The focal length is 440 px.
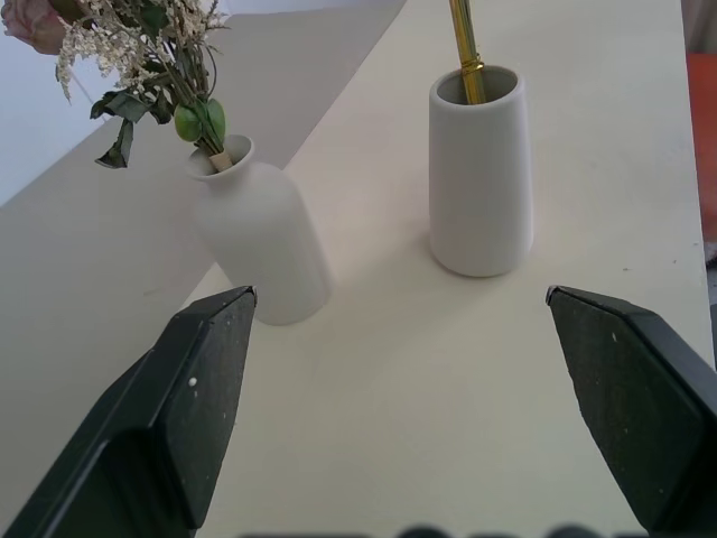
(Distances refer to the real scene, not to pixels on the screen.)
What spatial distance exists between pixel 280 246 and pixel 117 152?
115 millimetres

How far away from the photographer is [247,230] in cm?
28.8

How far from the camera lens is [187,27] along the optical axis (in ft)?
0.786

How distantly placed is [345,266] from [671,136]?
318 millimetres

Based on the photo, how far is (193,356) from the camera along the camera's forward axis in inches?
2.64

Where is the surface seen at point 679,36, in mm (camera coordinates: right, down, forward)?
(362, -266, 493)

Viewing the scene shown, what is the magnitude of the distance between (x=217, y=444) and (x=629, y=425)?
7.0 centimetres

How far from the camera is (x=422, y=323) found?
12.94 inches

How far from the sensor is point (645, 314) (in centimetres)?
7.4

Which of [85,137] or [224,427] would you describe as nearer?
[224,427]

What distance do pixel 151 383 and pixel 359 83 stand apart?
1.967ft

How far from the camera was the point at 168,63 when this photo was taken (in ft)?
0.789

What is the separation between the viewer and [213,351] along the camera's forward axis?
0.075 meters

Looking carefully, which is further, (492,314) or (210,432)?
(492,314)

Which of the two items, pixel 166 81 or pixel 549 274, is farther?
pixel 549 274

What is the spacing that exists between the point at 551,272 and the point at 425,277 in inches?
3.73

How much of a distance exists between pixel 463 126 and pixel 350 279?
0.166 metres

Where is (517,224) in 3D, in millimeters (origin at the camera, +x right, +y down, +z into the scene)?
(112, -33, 312)

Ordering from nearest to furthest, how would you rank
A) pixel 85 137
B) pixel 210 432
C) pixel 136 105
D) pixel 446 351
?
pixel 210 432 < pixel 136 105 < pixel 446 351 < pixel 85 137

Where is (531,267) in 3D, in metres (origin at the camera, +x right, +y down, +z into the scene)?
(0.131, -0.003, 0.336)

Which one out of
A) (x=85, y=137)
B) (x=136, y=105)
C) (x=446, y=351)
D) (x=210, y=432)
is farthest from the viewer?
(x=85, y=137)

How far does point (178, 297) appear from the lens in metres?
0.410

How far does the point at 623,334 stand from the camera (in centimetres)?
7.3
